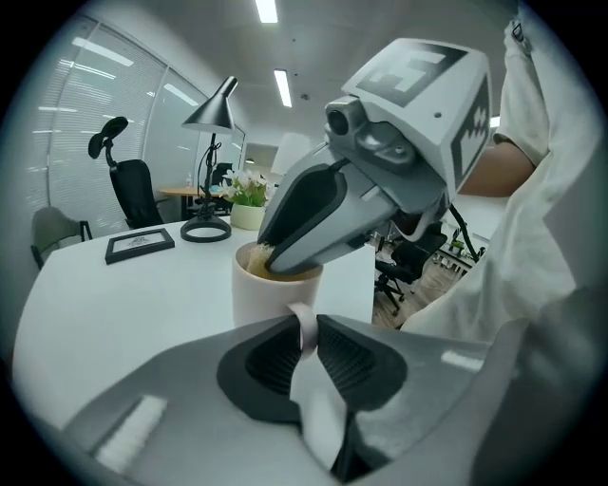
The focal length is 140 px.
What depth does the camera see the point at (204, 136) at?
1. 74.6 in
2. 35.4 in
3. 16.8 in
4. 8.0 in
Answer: 1. 74.6 in
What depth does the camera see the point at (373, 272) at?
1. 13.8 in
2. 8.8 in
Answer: 1. 13.8 in
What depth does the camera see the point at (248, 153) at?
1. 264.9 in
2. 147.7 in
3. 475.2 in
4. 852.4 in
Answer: 2. 147.7 in
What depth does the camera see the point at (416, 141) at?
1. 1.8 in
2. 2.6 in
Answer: 2. 2.6 in
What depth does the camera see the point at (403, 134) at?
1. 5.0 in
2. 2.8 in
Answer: 2. 2.8 in
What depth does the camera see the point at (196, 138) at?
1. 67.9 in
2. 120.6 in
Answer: 1. 67.9 in
